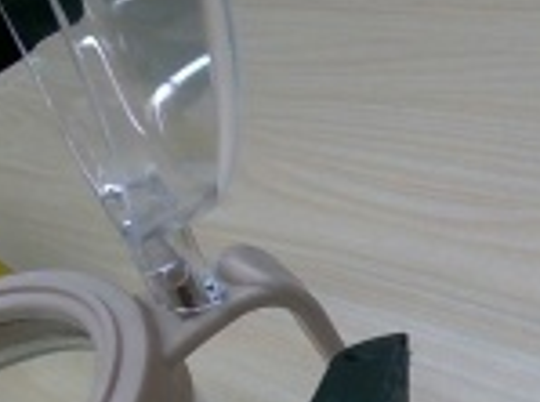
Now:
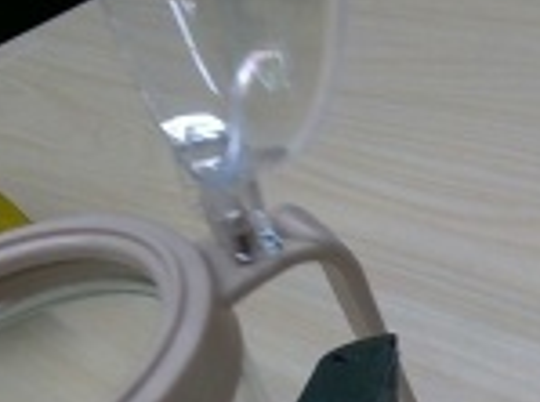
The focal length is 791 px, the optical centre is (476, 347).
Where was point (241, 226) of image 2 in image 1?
[177, 278]
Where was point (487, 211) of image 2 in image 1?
[483, 215]
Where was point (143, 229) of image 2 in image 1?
[82, 285]
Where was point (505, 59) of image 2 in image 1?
[499, 49]
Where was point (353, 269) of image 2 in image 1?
[312, 310]
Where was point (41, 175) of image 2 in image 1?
[38, 206]
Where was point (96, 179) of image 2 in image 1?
[90, 206]
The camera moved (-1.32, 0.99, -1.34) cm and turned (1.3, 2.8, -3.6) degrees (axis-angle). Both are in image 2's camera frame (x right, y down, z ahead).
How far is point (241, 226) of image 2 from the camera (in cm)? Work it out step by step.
In image 1: (177, 278)
Lens distortion: small
Corrected for the turn = (177, 278) rotated by (-1.3, -2.8, 3.6) degrees = (137, 275)
Shift in x = 137 − 241 = -104 px
Pixels from centre = 137 − 476 = -339 px
Depth = (focal length × move right − pixels from centre × move ahead) / shift = (791 × (-1.32) − (-339) × (-1.34)) / (-104) = (-1044.12 − 454.26) / (-104) = -1498.38 / (-104) = 14.4 cm
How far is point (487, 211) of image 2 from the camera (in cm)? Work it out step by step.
In image 1: (483, 215)
Lens distortion: small
Corrected for the turn = (483, 215) rotated by (-1.3, -2.8, 3.6) degrees = (452, 233)
Shift in x = 452 − 487 = -35 px
Pixels from centre = 452 − 476 = -24 px
Depth = (focal length × move right − pixels from centre × move ahead) / shift = (791 × (-1.32) − (-24) × (-1.34)) / (-35) = (-1044.12 − 32.16) / (-35) = -1076.28 / (-35) = 30.8 cm
